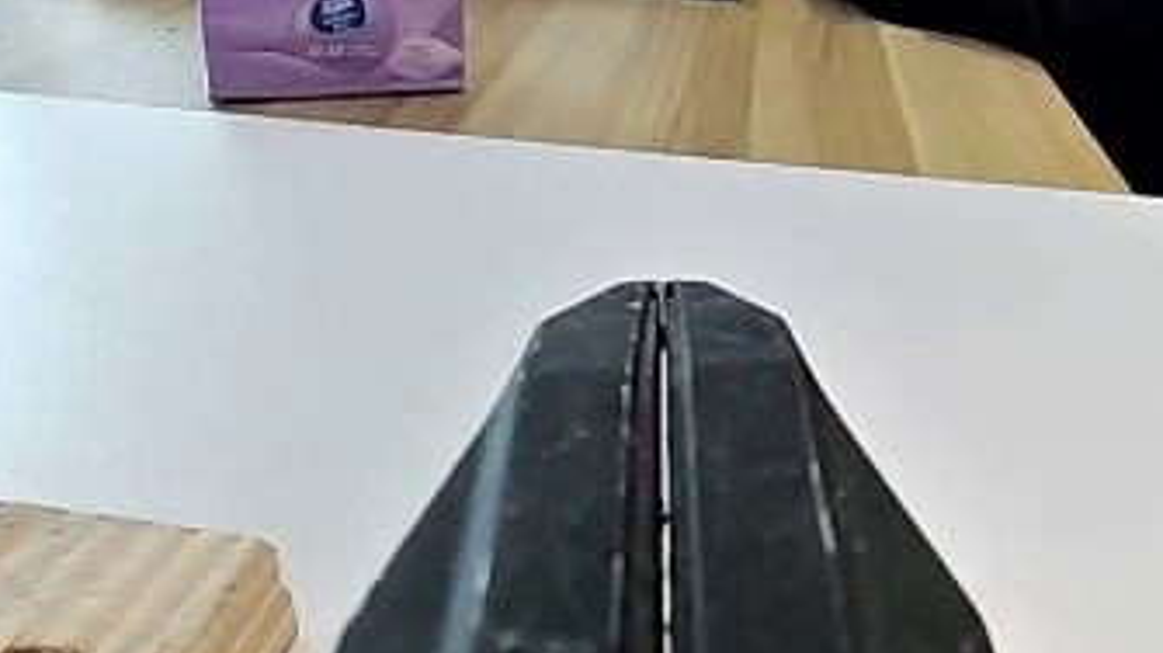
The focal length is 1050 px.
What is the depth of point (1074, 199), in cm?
43.2
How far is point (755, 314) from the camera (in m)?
0.086
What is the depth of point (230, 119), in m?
0.453
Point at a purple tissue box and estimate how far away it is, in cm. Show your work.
Position in the image: (303, 12)
Edges: (203, 17), (463, 17)
Size in the image = 463 - 203 = 260 px
True size ~ 12.1 cm
Distance = focal length * true size / size in the image = 1050 * 12.1 / 260 = 48.9 cm
